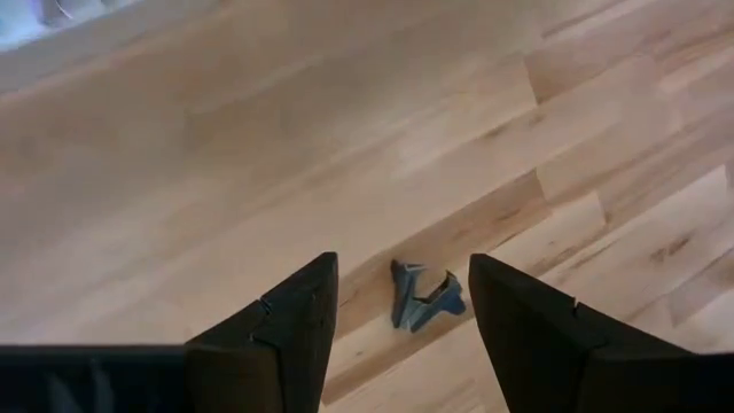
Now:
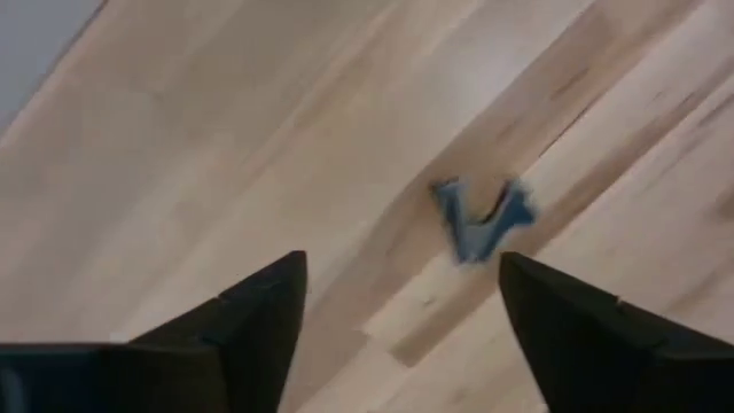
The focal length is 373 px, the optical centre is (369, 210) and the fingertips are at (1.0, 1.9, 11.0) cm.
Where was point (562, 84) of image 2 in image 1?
[501, 215]
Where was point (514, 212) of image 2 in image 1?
[450, 300]
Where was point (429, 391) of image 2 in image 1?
out of view
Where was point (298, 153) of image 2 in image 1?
[299, 204]
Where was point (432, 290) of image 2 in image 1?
[366, 344]
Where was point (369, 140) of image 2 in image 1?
[359, 212]
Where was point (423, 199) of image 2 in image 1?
[384, 269]
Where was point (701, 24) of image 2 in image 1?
[586, 208]
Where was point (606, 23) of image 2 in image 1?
[539, 184]
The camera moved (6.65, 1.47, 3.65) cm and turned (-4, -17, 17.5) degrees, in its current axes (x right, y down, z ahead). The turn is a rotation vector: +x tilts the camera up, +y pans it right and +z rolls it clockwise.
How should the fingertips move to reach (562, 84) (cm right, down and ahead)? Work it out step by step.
Match in image 1: (501, 215)
Lens distortion: small
With the camera's turn undone = (501, 215) rotated by (4, 17, -17.5) degrees = (634, 122)
Parallax in x = 634 - 562 = 72 px
Pixels from centre = 634 - 369 = 265 px
Depth = (focal length * move right - pixels from centre * move ahead) / parallax = (373 * 6.65 - 265 * 3.65) / 72 = (2480.45 - 967.25) / 72 = 1513.2 / 72 = 21.0 cm
Right of the camera ≈ 11.0 cm
Down from the camera ≈ -7.2 cm
From the fingertips = (right, down, depth) - fingertips = (11.0, -7.2, 21.0) - (1.0, 1.9, 11.0) = (10.0, -9.1, 10.0) cm
Would the fingertips close on that exact spot? no
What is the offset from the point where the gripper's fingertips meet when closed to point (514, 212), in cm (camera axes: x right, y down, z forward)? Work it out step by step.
Match in image 1: (450, 300)
Lens distortion: small
With the camera's turn undone = (450, 300) rotated by (4, 17, -17.5) degrees = (598, 233)
Parallax in x = 598 - 514 = 84 px
Pixels from centre = 598 - 369 = 229 px
Depth = (focal length * move right - pixels from centre * move ahead) / parallax = (373 * 6.65 - 229 * 3.65) / 84 = (2480.45 - 835.85) / 84 = 1644.6 / 84 = 19.6 cm
Right of the camera = (x - centre x) * depth / focal length = (514 - 369) * 19.6 / 373 = 7.6 cm
Down from the camera = (y - centre y) * depth / focal length = (212 - 210) * 19.6 / 373 = 0.1 cm
From the fingertips = (right, down, depth) - fingertips = (7.6, 0.1, 19.6) - (1.0, 1.9, 11.0) = (6.6, -1.8, 8.6) cm
Would the fingertips close on that exact spot? no
